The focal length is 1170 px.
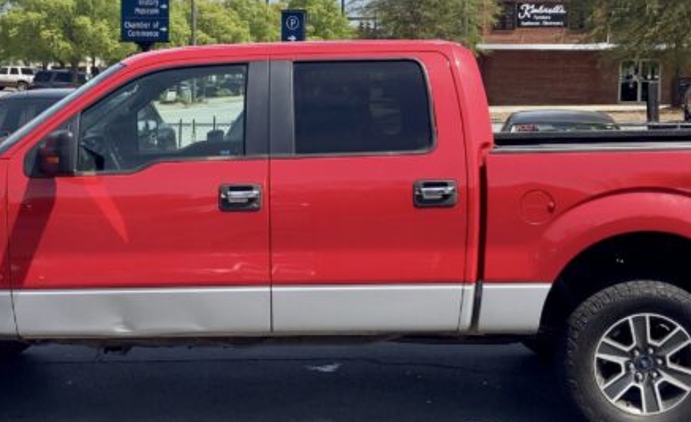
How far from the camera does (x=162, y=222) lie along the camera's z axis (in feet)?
18.1

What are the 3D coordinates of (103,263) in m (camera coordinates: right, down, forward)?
(-1.16, 0.25, 5.56)

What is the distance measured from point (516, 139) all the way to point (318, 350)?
2.01m

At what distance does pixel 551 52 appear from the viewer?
5558 cm

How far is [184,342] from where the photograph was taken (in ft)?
18.9

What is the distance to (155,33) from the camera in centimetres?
1714

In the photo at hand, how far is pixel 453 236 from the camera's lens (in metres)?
5.60

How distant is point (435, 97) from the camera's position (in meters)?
5.72

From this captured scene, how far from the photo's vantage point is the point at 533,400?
659cm

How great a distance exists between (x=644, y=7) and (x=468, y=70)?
13.8 meters

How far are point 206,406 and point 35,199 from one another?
5.22 ft

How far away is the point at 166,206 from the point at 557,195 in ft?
6.10

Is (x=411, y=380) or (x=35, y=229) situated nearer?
(x=35, y=229)

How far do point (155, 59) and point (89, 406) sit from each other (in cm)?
198

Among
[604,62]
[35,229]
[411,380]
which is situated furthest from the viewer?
[604,62]

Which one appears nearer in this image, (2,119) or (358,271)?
(358,271)

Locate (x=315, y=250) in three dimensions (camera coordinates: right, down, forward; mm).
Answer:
(-144, 188, 5584)

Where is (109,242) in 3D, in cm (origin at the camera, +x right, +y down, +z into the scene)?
(-112, 15, 554)

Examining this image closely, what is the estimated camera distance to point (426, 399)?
21.6 ft

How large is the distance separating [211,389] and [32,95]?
25.4 feet

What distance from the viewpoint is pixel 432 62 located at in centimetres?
579

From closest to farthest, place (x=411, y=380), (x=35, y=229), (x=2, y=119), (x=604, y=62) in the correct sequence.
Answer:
(x=35, y=229)
(x=411, y=380)
(x=2, y=119)
(x=604, y=62)

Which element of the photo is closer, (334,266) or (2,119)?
(334,266)
